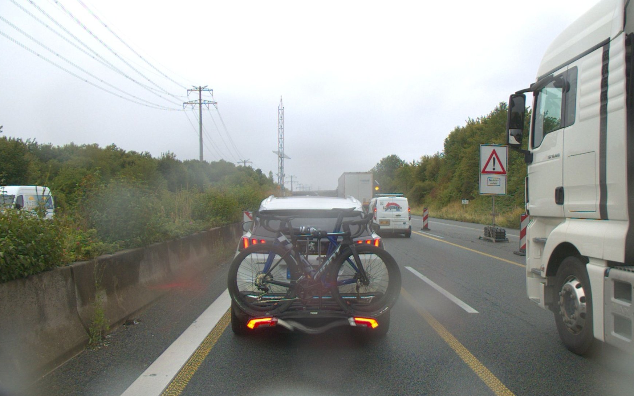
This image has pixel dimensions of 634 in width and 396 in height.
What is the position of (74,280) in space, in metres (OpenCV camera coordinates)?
(-2.57, 0.83, 6.26)

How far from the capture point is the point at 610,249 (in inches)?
209

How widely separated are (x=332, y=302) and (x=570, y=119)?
353cm

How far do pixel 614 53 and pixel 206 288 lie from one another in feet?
24.5

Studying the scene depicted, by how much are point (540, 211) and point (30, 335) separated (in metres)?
5.62

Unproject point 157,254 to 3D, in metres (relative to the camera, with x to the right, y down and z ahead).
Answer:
(-2.56, 0.87, 9.45)

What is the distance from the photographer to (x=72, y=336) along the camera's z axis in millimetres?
5868

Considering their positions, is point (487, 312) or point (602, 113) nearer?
point (602, 113)

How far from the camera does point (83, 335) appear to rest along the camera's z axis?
6029 millimetres

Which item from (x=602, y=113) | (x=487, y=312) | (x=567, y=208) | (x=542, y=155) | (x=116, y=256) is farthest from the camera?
(x=487, y=312)

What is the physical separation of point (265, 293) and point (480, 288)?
5.69 metres

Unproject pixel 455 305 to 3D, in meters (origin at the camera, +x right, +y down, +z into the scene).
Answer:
(2.09, 1.54, 8.82)

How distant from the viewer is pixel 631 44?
4.98 meters

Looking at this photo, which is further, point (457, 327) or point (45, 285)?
point (457, 327)

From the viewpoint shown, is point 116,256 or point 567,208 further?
point 116,256

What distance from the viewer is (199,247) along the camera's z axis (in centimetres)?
1272

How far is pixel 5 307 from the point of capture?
4.83m

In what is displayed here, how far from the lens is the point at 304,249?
609cm

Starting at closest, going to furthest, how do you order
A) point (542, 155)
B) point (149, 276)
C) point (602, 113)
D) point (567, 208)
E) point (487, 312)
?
point (602, 113)
point (567, 208)
point (542, 155)
point (487, 312)
point (149, 276)

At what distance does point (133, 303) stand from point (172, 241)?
2776 mm

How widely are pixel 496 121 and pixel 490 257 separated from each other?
5418cm

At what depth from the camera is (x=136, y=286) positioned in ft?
27.0

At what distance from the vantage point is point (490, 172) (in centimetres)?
2437
